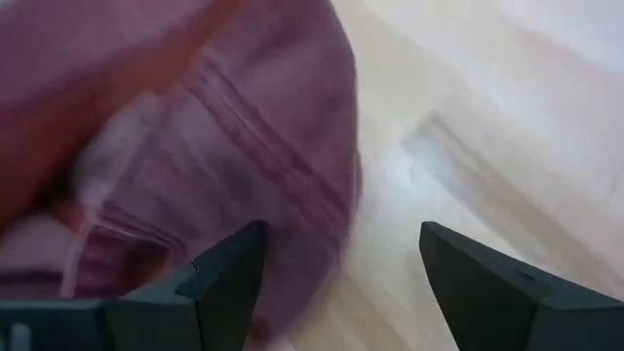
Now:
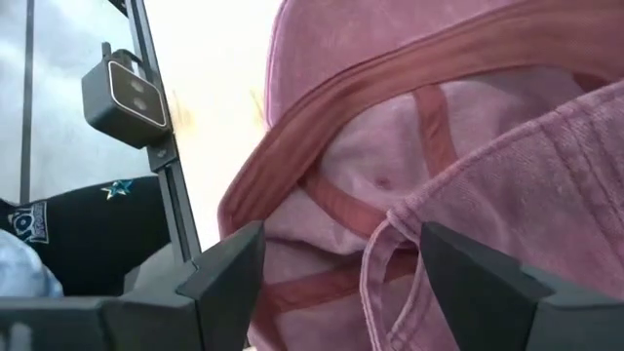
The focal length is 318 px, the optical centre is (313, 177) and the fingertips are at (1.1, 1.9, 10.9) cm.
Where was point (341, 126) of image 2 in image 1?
[90, 135]
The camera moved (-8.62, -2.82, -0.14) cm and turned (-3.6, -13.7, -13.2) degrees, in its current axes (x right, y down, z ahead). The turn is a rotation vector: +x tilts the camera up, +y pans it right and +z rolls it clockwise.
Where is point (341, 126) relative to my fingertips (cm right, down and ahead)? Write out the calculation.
Match in image 1: (90, 135)
Lens distortion: small
With the camera's turn undone = (90, 135) rotated by (3.6, 13.7, 13.2) degrees = (201, 84)
Shift in x = 201 - 341 = -140 px
Pixels from centre = 201 - 313 = -112 px
Depth = (focal length × move right - pixels from centre × move ahead) / shift = (318 × (-8.62) - (-112) × (-0.14)) / (-140) = (-2741.16 - 15.68) / (-140) = -2756.84 / (-140) = 19.7 cm
Right of the camera = (x - centre x) × depth / focal length = (341 - 313) × 19.7 / 318 = 1.7 cm
Down from the camera = (y - centre y) × depth / focal length = (126 - 177) × 19.7 / 318 = -3.2 cm
Offset = (right, down, depth) - fingertips = (1.7, -3.2, 19.7) - (1.1, 1.9, 10.9) = (0.6, -5.1, 8.8) cm
If I closed now, would that point be between the fingertips? no
